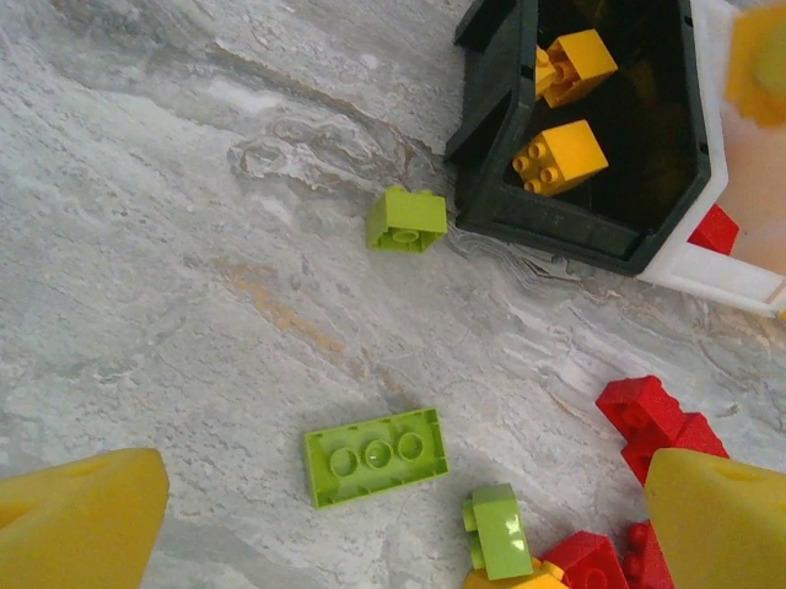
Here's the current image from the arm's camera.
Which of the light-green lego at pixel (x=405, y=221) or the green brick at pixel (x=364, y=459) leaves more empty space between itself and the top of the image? the green brick
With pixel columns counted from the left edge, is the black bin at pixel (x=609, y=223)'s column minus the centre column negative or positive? positive
